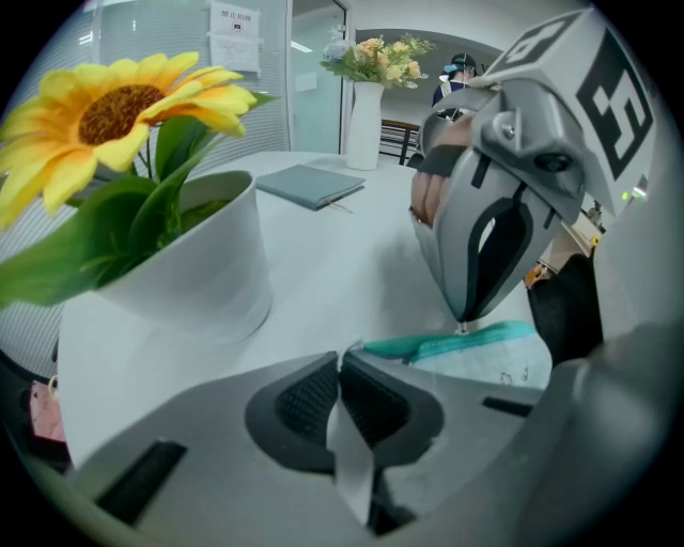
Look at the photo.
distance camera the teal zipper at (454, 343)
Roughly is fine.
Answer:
Its depth is about 9 cm.
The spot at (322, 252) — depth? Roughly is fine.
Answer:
Roughly 18 cm from the viewpoint.
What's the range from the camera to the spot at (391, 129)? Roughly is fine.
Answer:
Maybe 160 cm.
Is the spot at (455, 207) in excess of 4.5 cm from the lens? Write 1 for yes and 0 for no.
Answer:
1
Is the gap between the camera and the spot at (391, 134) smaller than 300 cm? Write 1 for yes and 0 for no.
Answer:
1
